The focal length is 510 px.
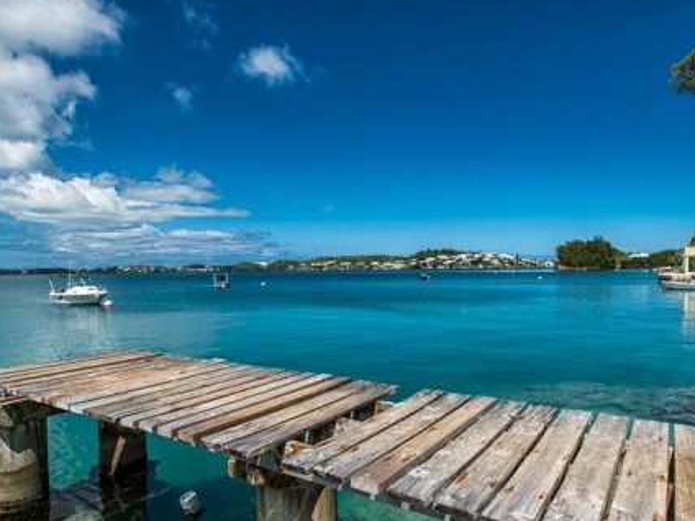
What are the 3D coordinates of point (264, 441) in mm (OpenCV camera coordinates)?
(-821, 1801, 4968)

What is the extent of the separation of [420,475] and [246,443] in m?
1.80

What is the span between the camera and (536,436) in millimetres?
4960

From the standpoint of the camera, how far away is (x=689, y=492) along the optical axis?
3.86m

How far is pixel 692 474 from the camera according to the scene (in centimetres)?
420

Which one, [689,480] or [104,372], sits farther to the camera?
[104,372]

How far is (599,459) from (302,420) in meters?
3.01

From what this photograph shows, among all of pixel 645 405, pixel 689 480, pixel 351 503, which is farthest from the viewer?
pixel 645 405

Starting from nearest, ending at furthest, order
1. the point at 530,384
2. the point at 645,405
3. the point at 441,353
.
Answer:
1. the point at 645,405
2. the point at 530,384
3. the point at 441,353

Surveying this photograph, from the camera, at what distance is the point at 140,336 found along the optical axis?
118ft

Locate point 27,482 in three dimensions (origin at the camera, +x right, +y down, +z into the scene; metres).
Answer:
(-5.19, 3.61, 8.10)

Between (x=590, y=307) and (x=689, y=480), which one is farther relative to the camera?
(x=590, y=307)

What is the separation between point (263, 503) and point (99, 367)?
4734 millimetres

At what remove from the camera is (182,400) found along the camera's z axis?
6496 mm

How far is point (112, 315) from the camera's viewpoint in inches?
2113

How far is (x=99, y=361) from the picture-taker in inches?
365

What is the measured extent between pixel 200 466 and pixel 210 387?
4726mm

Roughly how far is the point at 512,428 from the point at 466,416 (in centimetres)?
50

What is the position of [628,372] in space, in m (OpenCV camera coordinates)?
(11.69, 4.72, 21.07)

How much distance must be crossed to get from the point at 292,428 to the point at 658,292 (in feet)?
289

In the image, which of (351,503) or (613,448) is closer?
(613,448)

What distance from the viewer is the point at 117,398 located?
260 inches

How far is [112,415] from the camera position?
19.5ft
